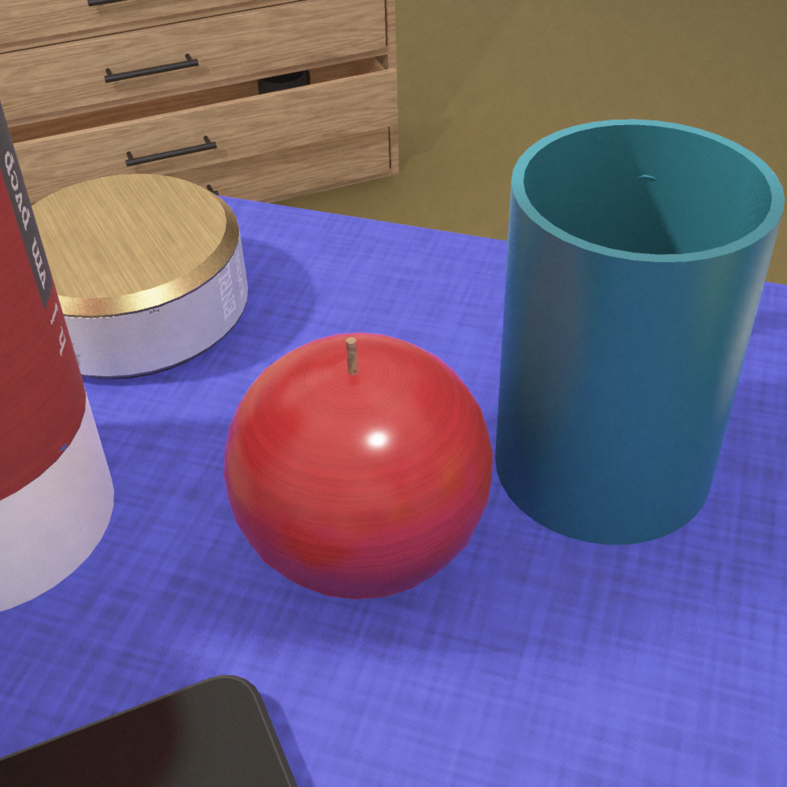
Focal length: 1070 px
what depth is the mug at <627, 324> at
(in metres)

About 0.255 m from the camera.

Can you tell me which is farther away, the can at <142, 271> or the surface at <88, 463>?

Probably the can at <142, 271>.

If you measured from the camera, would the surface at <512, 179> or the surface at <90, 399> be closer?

That's the surface at <512, 179>.

